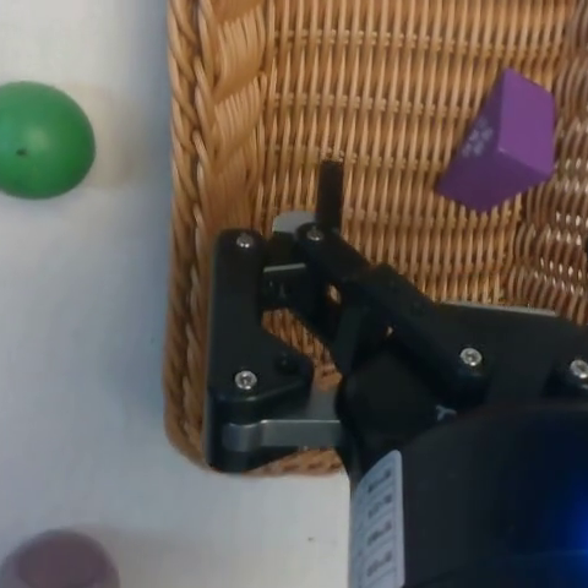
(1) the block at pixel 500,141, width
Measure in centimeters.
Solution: 4.0 centimeters
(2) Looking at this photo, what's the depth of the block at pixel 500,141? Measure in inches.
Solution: 12.1 inches
